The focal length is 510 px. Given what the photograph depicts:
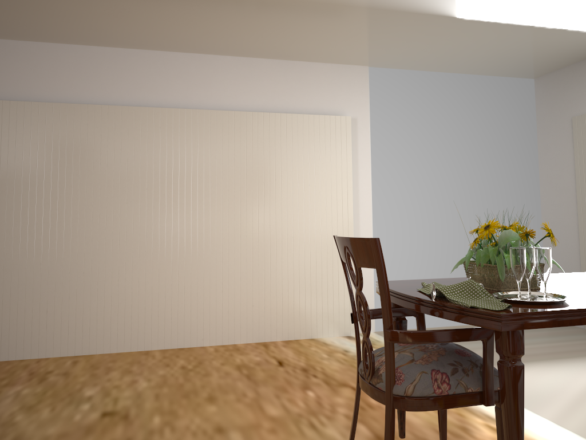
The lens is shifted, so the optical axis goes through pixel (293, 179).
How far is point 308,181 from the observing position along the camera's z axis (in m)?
4.45

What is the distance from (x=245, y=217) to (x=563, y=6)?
2839mm

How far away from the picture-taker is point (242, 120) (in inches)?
171

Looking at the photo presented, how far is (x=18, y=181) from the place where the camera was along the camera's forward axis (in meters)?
3.86

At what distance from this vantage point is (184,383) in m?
3.16

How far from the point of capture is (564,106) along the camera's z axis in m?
4.87

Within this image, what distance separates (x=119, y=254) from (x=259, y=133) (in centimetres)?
151

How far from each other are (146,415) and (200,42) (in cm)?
275

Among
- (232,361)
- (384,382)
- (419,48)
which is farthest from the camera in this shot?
(419,48)

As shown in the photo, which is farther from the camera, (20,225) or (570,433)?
(20,225)

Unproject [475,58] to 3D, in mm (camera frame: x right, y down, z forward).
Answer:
(1651, -1095, 4569)

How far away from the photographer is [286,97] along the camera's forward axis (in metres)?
4.54

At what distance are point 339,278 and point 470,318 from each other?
3174 millimetres

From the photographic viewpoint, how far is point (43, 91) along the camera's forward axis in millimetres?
4021

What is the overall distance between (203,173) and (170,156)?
30 cm

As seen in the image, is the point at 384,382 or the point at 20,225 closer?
the point at 384,382

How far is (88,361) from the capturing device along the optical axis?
3.70 m

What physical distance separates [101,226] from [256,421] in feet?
6.98

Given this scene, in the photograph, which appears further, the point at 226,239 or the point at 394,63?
the point at 394,63

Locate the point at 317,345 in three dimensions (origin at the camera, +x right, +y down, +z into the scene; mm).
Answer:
(201, 1341, 4086)

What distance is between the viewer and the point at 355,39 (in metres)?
4.06

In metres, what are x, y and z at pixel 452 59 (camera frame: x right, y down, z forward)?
(1.46, -1.09, 4.61)

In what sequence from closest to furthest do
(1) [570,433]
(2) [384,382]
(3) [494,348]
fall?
(2) [384,382] → (1) [570,433] → (3) [494,348]
